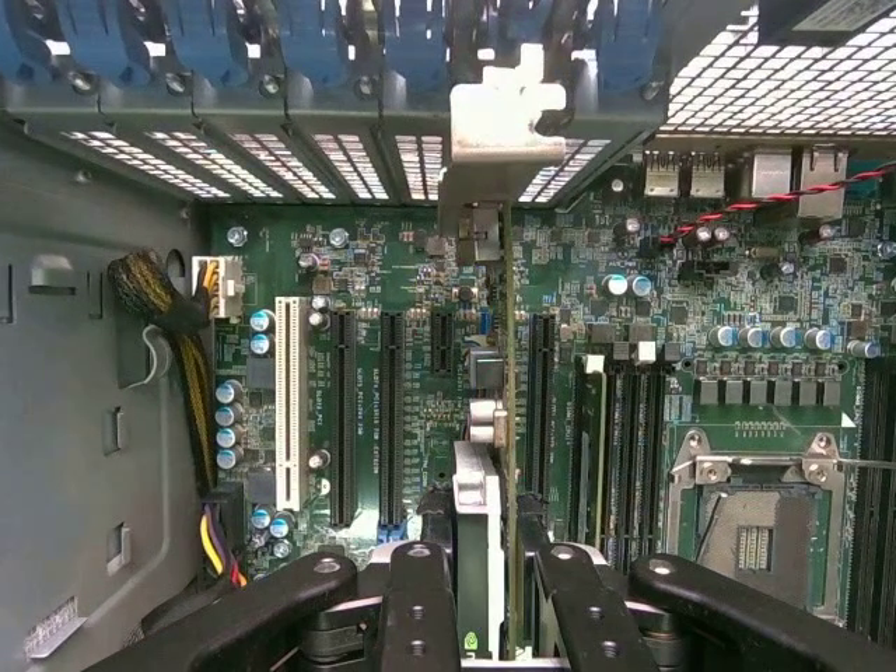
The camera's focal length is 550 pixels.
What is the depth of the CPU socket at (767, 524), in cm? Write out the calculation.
True span: about 7.8 cm
Edges: (665, 520), (841, 527)
Span in the image = sqrt((841 - 665)^2 + (527 - 520)^2) = 176 px
Distance from the camera = focal length * true span / span in the image = 550 * 7.8 / 176 = 24.4 cm
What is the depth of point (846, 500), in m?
0.24
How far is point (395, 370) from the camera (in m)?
0.23
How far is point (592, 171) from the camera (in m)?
0.17
